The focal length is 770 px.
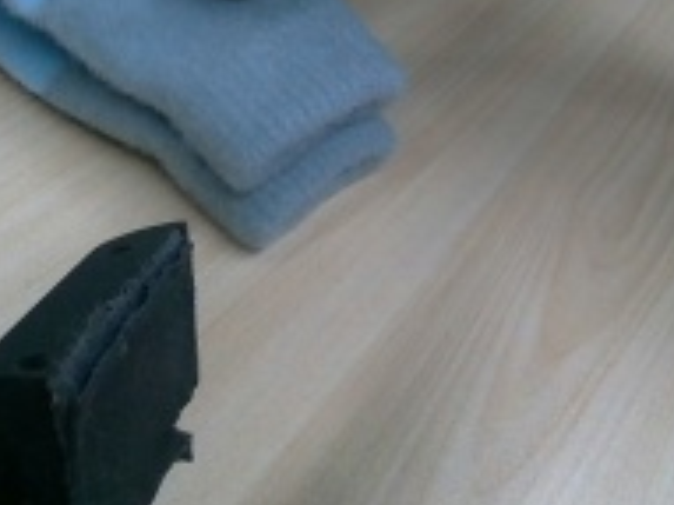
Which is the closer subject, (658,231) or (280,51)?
(280,51)

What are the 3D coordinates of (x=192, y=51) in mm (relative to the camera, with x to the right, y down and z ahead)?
(-32, -45, 174)

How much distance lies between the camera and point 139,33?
173 millimetres

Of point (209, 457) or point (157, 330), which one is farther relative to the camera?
point (209, 457)

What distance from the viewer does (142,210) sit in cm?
18.5

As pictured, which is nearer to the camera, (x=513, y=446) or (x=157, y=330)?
(x=157, y=330)

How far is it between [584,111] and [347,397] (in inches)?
5.66

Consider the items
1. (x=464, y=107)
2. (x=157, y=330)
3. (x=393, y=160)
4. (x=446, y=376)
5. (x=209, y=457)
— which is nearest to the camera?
(x=157, y=330)

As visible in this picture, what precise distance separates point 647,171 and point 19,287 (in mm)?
190

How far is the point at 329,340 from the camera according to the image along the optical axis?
0.582ft

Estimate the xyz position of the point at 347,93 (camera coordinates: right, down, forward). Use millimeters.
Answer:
(3, -38, 182)

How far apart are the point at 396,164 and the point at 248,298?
6.4 cm

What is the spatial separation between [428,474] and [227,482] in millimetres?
42

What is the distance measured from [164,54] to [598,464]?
0.14 metres

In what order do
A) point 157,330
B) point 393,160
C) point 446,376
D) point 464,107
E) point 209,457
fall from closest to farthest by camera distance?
1. point 157,330
2. point 209,457
3. point 446,376
4. point 393,160
5. point 464,107

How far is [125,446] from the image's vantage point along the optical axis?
7.9 cm

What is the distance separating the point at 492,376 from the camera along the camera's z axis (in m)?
0.18

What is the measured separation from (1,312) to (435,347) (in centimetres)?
9.5

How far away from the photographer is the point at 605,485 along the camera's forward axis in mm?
173

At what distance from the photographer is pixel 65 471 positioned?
0.07 meters

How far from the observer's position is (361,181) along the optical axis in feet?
0.69

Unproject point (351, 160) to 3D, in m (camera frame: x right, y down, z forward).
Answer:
(0.004, -0.023, 0.194)

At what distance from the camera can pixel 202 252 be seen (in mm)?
183
